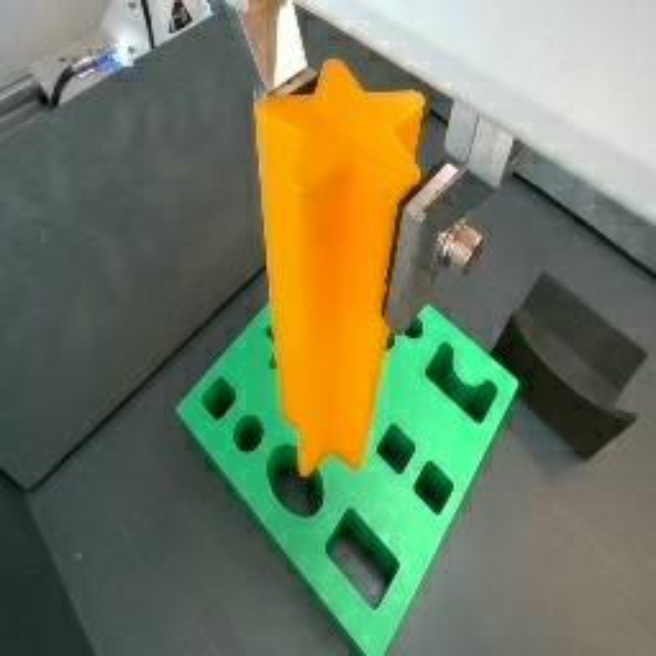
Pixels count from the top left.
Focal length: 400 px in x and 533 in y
pixel of the green block: (411,475)
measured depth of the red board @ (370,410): not in view
spatial distance the surface at (34,98) to the surface at (290,621): 0.729 metres
true distance the surface at (85,506) to the surface at (285,121): 0.372 metres
